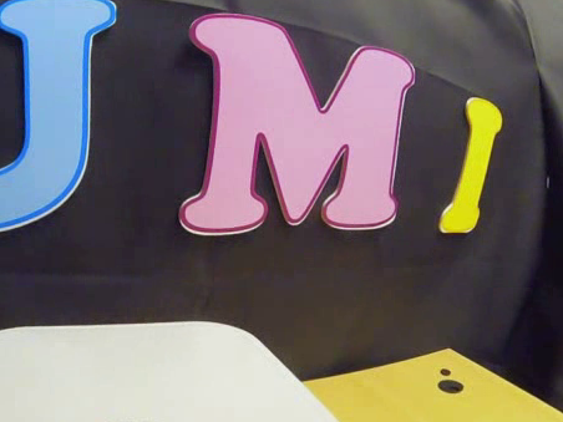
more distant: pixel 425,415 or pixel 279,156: pixel 425,415
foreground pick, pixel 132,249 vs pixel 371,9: pixel 132,249
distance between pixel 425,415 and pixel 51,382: 0.66 m
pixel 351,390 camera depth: 0.68 m
